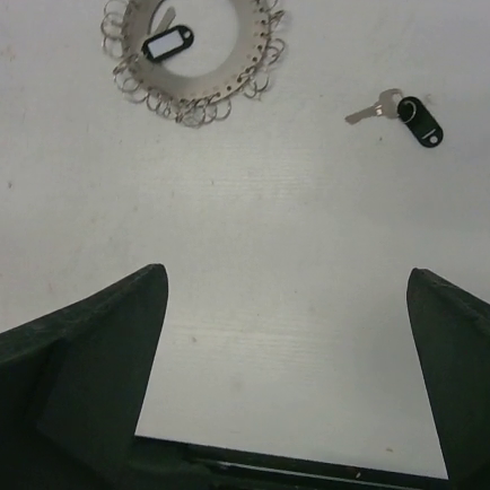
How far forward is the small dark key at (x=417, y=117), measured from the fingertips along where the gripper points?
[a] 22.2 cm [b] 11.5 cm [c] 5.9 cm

a

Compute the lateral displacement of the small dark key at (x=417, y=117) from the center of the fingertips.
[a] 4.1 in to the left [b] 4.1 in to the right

b

